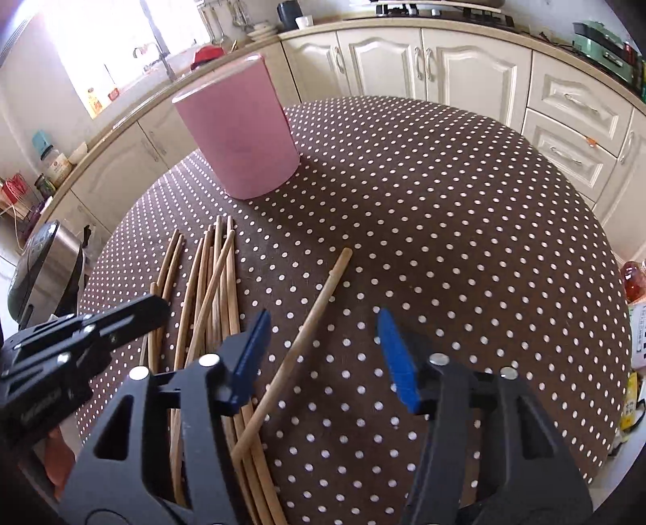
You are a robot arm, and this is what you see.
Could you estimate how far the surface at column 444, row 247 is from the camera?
Seen from the camera, the surface at column 444, row 247 lies at a depth of 5.5 inches.
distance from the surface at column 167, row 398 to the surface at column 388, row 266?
Taking depth into account, the surface at column 167, row 398 and the surface at column 388, row 266 are 5.1 inches apart.
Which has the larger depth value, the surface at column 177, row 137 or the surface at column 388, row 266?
Of the surface at column 177, row 137 and the surface at column 388, row 266, the more distant from the viewpoint is the surface at column 177, row 137.
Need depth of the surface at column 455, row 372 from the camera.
Looking through the camera, the surface at column 455, row 372 is about 2.6 inches away.
